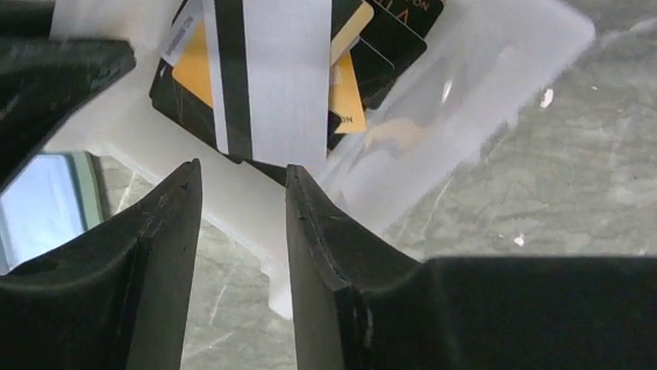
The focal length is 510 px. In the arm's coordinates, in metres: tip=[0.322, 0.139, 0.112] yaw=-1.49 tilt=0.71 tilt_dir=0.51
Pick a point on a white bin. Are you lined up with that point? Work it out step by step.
White bin: pixel (509, 36)
Spot straight below the gripper: (299, 120)
Gap right in the image ≈ 0.068 m
Gap up in the image ≈ 0.043 m
Image right, in the arm's axes = (cos(yaw), sin(yaw)) = (cos(-1.49), sin(-1.49)) = (0.081, -0.997)
Image up, in the arm's axes = (-sin(yaw), cos(yaw)) = (0.997, 0.081)
Move = gap right · image right + gap up · image up = 0.068 · (0.081, -0.997) + 0.043 · (0.997, 0.081) = (0.048, -0.064) m
Goal = tip + move = (0.322, 0.139) + (0.048, -0.064) = (0.370, 0.075) m
Distance to move = √(0.048² + (-0.064)²) = 0.080 m
Lined up (within 0.02 m)? 0.080 ≥ 0.02, so no
